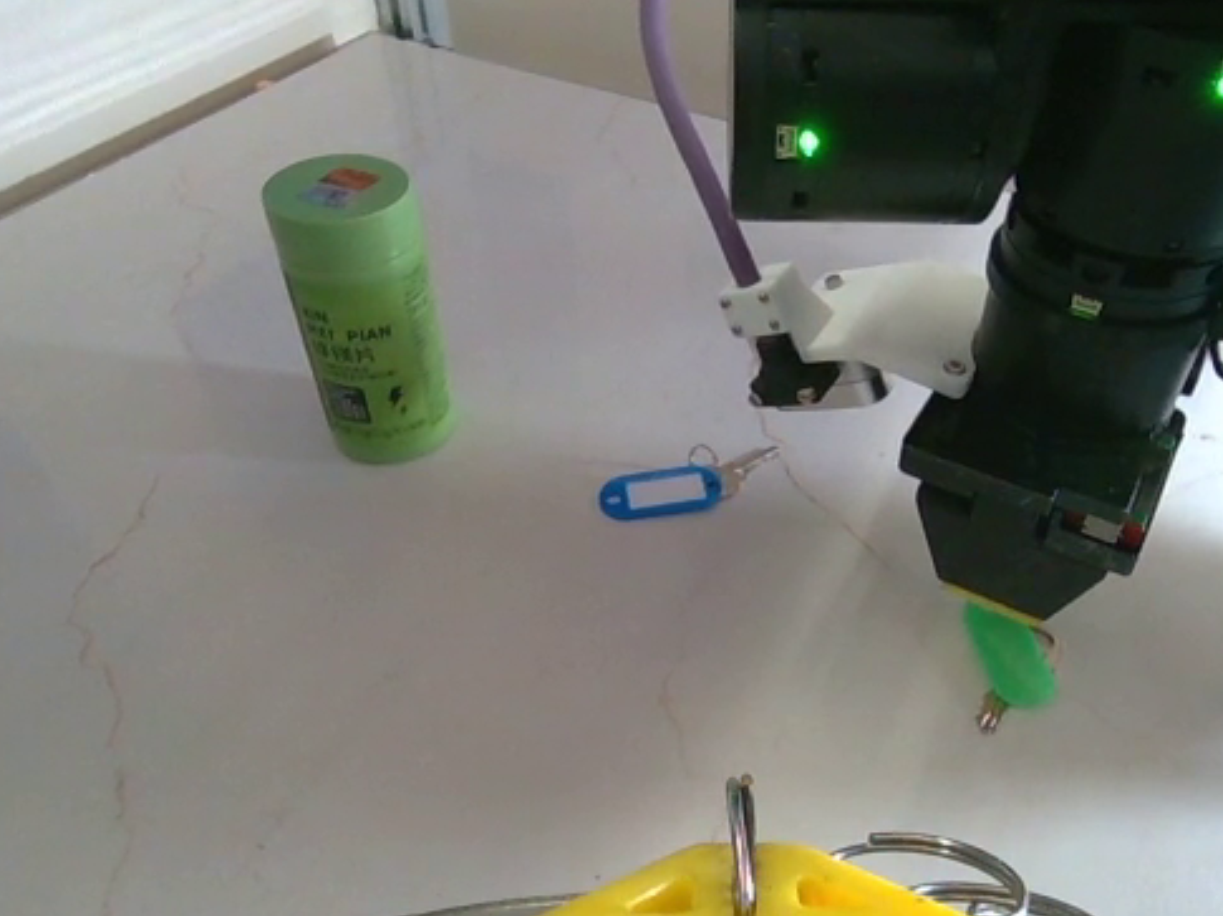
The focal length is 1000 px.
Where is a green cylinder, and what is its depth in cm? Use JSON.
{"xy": [341, 210], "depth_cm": 32.6}
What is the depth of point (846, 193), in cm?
20.9
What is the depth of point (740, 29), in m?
0.192
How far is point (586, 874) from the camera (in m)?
0.285
